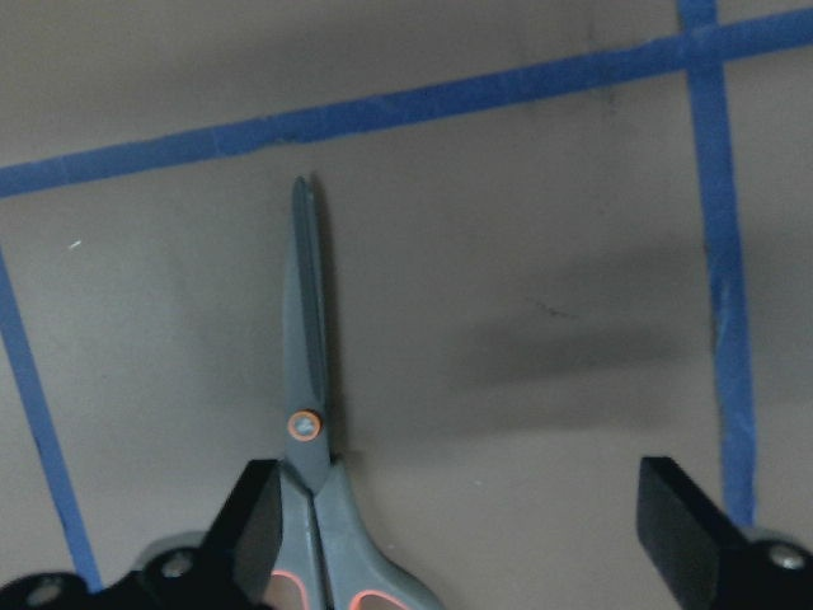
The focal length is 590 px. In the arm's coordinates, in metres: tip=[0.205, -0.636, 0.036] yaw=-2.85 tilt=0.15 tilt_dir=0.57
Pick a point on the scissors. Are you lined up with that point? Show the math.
Scissors: pixel (332, 559)
Spot straight below the gripper: (462, 465)
Gap right in the picture ≈ -0.045 m
Gap up in the picture ≈ -0.034 m
Picture right, in the arm's axes = (cos(yaw), sin(yaw)) = (cos(-2.85), sin(-2.85)) = (-0.958, -0.287)
Picture up, in the arm's axes = (-sin(yaw), cos(yaw)) = (0.287, -0.958)
Move = gap right × picture right + gap up × picture up = -0.045 × (-0.958, -0.287) + (-0.034) × (0.287, -0.958) = (0.033, 0.045) m
Goal = tip + move = (0.205, -0.636) + (0.033, 0.045) = (0.238, -0.591) m
Distance to move = √(0.033² + 0.045²) = 0.056 m
Lined up (within 0.02 m)? 0.056 ≥ 0.02, so no
